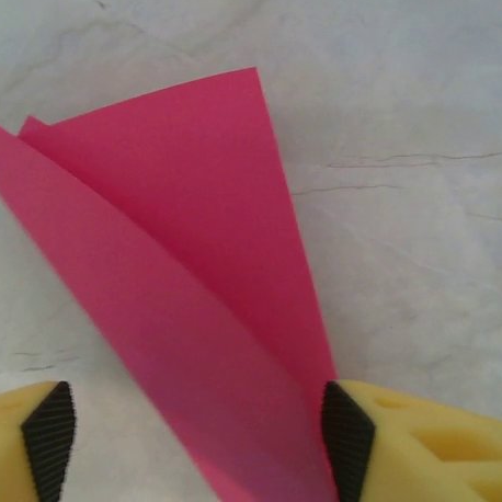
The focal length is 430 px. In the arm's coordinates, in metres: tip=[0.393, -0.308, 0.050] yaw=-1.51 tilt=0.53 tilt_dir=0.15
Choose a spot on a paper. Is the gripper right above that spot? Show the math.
Paper: pixel (151, 197)
Spot straight below the gripper: (200, 376)
Gap right in the image ≈ -0.013 m
Gap up in the image ≈ 0.049 m
Image right, in the arm's axes = (cos(yaw), sin(yaw)) = (cos(-1.51), sin(-1.51)) = (0.061, -0.998)
Image up, in the arm's axes = (-sin(yaw), cos(yaw)) = (0.998, 0.061)
Move = gap right · image right + gap up · image up = -0.013 · (0.061, -0.998) + 0.049 · (0.998, 0.061) = (0.048, 0.016) m
Goal = tip + move = (0.393, -0.308) + (0.048, 0.016) = (0.441, -0.292) m
Distance to move = √(0.048² + 0.016²) = 0.051 m
Lined up (within 0.02 m)? 0.051 ≥ 0.02, so no
